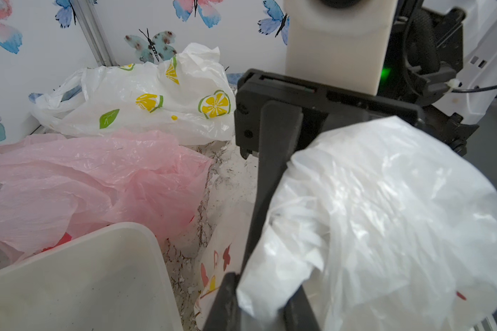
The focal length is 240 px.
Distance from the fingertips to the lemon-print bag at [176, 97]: 44.0 cm.
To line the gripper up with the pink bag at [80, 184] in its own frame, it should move 20.0 cm left and 7.4 cm down.
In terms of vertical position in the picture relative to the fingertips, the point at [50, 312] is further down.
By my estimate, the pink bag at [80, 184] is 27.7 cm from the camera.
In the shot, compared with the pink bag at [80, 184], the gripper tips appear lower.
